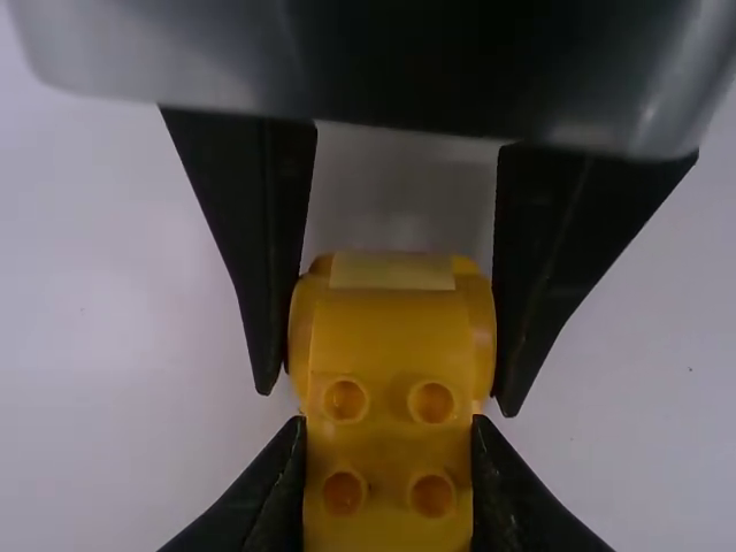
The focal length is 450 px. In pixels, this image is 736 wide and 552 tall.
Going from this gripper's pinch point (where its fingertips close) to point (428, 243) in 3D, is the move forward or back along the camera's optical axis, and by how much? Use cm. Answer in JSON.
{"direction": "forward", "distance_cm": 5.8}

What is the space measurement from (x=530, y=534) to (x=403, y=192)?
0.395 ft

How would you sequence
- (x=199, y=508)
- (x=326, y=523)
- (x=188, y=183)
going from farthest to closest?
(x=188, y=183) → (x=199, y=508) → (x=326, y=523)

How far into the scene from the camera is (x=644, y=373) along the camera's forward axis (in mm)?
142

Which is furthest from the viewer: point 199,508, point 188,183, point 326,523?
point 188,183

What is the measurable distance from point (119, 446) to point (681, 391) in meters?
0.179

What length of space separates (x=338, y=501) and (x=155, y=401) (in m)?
0.090

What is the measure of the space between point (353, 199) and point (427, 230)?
28 mm

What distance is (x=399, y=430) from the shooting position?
81 mm

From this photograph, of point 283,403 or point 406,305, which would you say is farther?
point 283,403

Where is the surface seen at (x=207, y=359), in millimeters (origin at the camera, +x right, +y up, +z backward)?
(-56, -26, -146)

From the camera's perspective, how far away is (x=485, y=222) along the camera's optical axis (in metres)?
0.154

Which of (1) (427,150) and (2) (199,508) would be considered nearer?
(2) (199,508)

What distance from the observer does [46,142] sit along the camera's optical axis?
16.5cm

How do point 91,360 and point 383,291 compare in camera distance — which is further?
point 91,360

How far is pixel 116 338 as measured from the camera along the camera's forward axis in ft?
0.487

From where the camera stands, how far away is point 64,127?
0.545ft

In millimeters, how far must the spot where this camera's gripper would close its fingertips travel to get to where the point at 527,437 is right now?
65

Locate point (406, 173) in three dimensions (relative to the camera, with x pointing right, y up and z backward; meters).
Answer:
(0.010, 0.038, -0.159)

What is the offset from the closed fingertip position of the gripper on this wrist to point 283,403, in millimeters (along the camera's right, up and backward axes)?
(-30, -5, -48)

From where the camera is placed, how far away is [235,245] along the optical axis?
91 mm

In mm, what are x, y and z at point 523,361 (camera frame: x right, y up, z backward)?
(34, -19, -106)

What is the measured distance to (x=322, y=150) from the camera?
0.529 ft

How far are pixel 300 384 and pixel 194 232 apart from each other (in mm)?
87

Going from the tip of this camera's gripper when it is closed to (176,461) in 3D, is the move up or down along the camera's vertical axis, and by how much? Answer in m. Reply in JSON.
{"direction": "down", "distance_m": 0.022}

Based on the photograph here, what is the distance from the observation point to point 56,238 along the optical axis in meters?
0.157

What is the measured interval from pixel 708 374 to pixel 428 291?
0.108 metres
